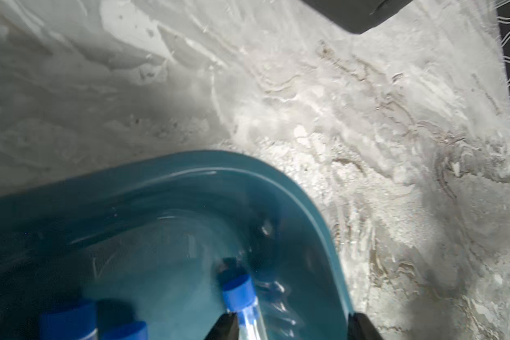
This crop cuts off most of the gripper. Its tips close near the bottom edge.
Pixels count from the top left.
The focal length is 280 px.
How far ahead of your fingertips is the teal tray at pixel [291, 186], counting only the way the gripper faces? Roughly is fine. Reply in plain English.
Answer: Looking down the gripper's axis, the fingertips are behind the teal tray at pixel [291, 186] by 2 centimetres.
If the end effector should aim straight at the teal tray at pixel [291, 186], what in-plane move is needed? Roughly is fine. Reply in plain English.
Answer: To aim the arm at the teal tray at pixel [291, 186], jog it 0 centimetres left and 4 centimetres up.
